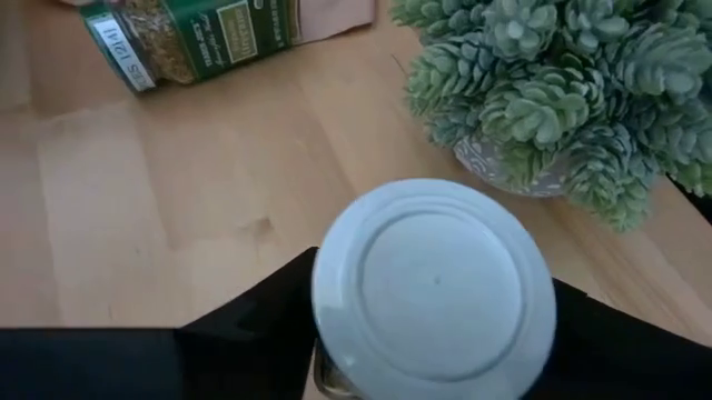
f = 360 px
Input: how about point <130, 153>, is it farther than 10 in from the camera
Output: no
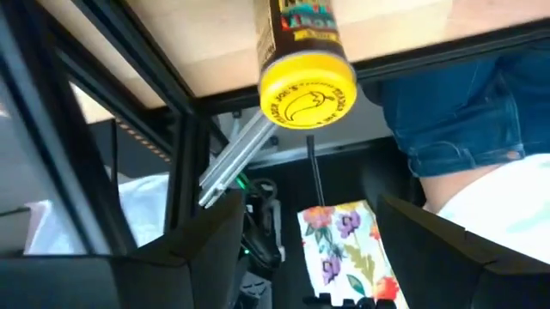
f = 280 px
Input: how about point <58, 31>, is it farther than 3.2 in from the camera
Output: yes
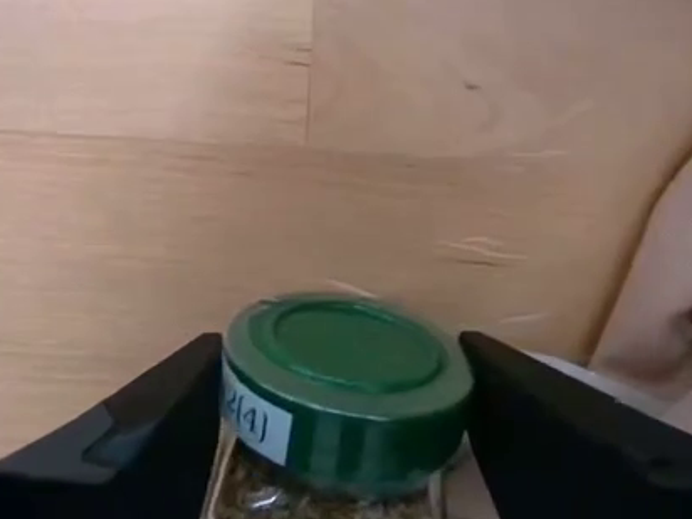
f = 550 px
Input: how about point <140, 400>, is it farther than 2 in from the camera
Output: yes
